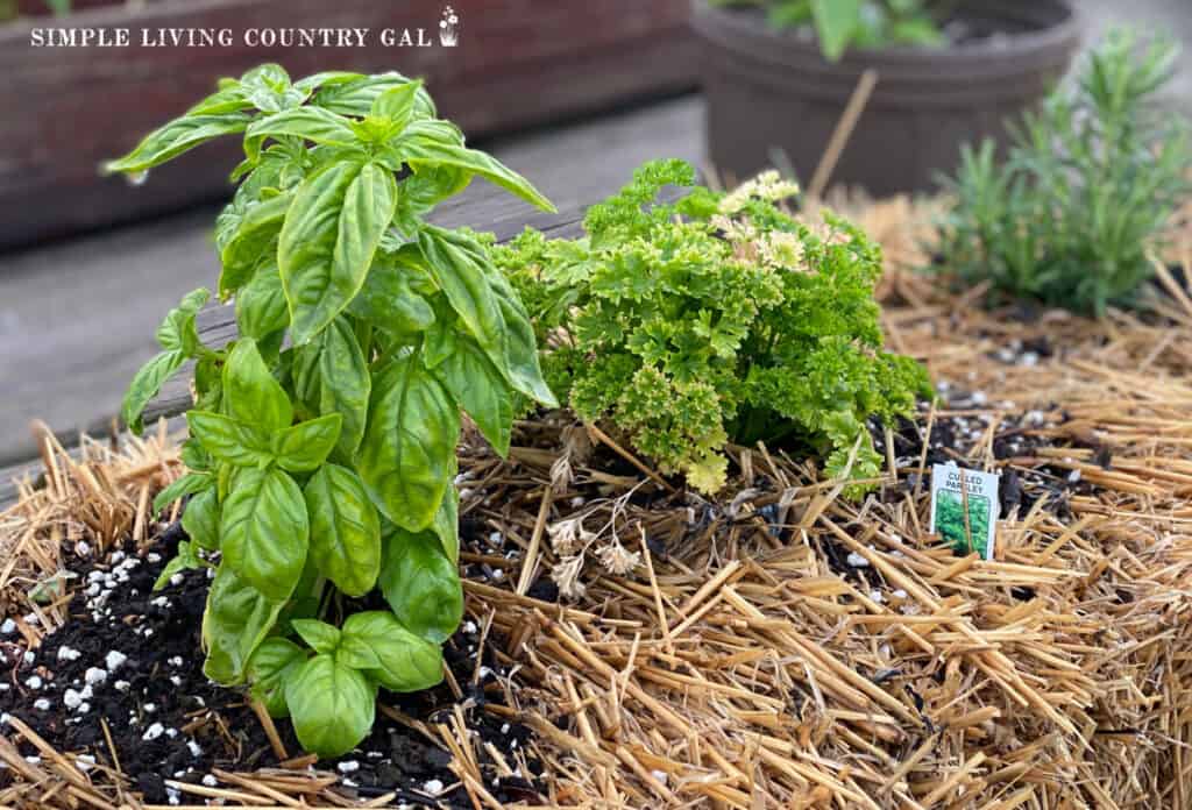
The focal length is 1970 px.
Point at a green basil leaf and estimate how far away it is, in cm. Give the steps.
Location: (333, 241)
Endpoints: (295, 341), (363, 167)
Apparent size = √((363 − 295)² + (341 − 167)²) = 187 px
Actual size ≈ 8.8 cm
Distance = focal length × actual size ÷ apparent size = 1970 × 8.8 ÷ 187 = 92.7 cm
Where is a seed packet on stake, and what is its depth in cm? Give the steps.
Location: (964, 507)
Endpoints: (950, 463), (983, 558)
Apparent size = √((983 − 950)² + (558 − 463)²) = 101 px
Actual size ≈ 5.8 cm
Distance = focal length × actual size ÷ apparent size = 1970 × 5.8 ÷ 101 = 113.1 cm
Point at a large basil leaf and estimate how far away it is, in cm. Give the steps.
Location: (409, 442)
Endpoints: (408, 527), (409, 355)
Apparent size = √((409 − 408)² + (527 − 355)²) = 172 px
Actual size ≈ 8.5 cm
Distance = focal length × actual size ÷ apparent size = 1970 × 8.5 ÷ 172 = 97.4 cm
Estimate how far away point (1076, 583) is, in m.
1.130
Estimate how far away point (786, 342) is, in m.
1.142
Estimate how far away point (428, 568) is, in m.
1.014
